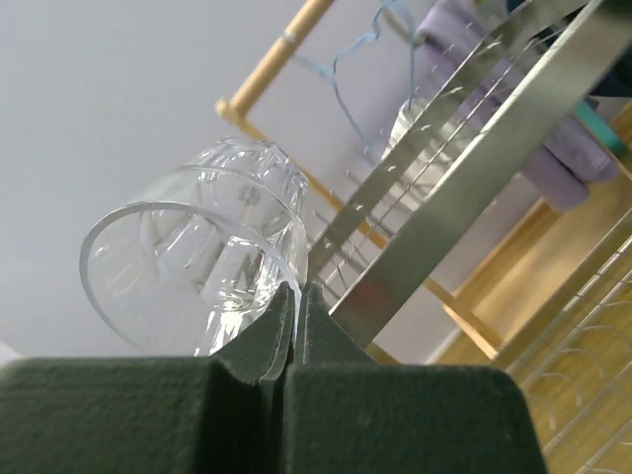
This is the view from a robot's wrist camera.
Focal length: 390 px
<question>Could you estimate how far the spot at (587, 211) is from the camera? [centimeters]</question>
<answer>66.7</answer>
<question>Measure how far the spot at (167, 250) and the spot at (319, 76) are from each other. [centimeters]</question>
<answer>59.8</answer>
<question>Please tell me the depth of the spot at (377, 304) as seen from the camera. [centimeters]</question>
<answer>22.2</answer>
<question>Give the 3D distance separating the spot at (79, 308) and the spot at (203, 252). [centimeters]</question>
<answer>68.3</answer>
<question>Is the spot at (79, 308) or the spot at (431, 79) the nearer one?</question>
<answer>spot at (431, 79)</answer>
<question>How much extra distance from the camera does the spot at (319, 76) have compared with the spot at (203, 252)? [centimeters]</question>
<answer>50.7</answer>
